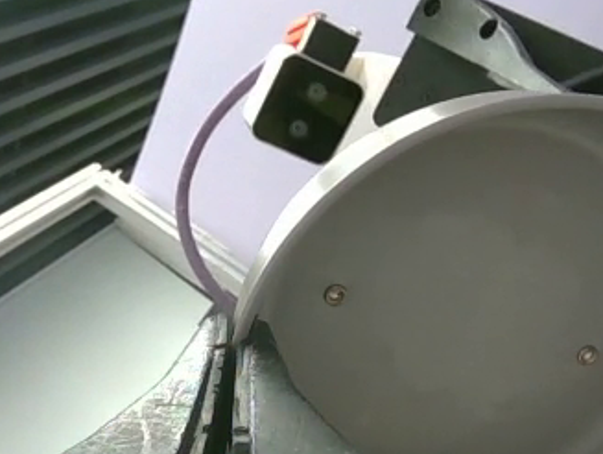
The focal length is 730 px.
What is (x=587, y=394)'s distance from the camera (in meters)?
0.17

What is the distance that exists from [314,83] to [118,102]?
3702 millimetres

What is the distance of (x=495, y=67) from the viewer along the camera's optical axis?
0.24 m

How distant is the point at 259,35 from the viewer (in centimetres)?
83.2

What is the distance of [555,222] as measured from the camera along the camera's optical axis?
15.3 cm

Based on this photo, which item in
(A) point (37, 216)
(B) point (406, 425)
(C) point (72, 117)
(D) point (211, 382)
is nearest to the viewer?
(D) point (211, 382)

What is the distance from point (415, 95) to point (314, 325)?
6.28 inches

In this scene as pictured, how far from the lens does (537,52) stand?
0.868ft

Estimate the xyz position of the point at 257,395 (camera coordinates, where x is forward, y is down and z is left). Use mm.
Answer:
(100, 23, 6)

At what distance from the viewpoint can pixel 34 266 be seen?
368.1cm

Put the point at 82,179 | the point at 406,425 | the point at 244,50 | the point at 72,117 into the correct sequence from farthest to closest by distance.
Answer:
1. the point at 72,117
2. the point at 82,179
3. the point at 244,50
4. the point at 406,425

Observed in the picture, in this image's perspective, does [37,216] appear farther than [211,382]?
Yes

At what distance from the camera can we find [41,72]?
3236 millimetres

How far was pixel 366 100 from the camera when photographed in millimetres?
327

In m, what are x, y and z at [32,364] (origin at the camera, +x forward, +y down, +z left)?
(3.178, 0.616, 1.209)

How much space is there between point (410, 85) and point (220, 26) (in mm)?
602

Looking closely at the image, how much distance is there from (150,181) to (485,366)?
89.5 centimetres

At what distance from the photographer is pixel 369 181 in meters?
0.14

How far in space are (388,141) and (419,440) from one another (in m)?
0.08

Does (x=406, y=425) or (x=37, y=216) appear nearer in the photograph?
(x=406, y=425)

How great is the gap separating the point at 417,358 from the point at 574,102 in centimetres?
6.7

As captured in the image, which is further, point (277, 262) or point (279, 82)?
point (279, 82)

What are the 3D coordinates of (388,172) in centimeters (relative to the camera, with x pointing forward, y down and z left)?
(14.2, -1.0, -1.7)
